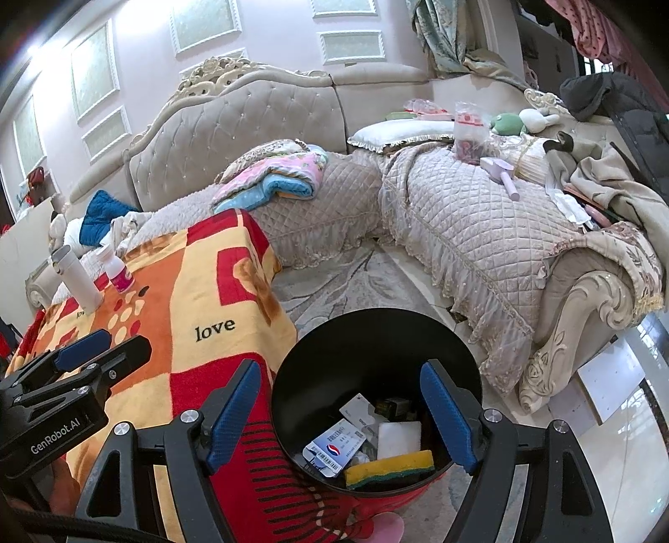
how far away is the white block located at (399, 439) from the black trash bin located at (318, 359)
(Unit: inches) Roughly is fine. The distance is about 6 in.
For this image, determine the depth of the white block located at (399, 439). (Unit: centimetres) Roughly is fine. Roughly 29 cm from the viewpoint.
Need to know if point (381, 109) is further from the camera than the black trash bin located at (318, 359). Yes
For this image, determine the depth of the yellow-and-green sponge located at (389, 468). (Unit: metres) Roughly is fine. Around 0.23 m.
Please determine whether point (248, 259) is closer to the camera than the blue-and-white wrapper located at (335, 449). No
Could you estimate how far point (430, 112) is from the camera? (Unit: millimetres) Its depth is about 1139 mm.
